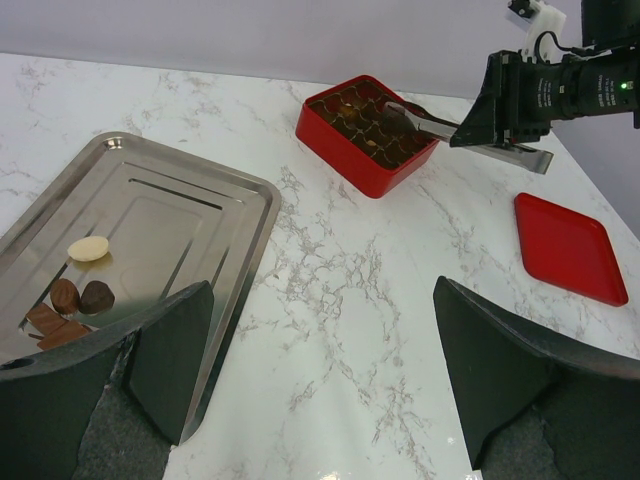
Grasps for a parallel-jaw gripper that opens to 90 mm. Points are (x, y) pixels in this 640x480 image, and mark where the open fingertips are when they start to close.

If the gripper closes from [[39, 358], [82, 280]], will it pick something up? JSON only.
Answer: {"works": true}

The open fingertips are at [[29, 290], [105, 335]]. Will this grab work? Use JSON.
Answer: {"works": true}

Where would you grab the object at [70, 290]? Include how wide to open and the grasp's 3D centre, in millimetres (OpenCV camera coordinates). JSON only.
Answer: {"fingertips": [[36, 291], [98, 332]], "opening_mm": 76, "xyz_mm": [-257, 70, 385]}

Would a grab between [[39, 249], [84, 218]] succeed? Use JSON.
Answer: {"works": false, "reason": "misses"}

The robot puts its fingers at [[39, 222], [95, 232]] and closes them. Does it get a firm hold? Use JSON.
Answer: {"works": false, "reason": "misses"}

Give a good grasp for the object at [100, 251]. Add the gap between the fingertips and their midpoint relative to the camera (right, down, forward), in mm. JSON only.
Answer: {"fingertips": [[85, 273], [95, 235]], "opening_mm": 50, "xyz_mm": [-258, 14, 426]}

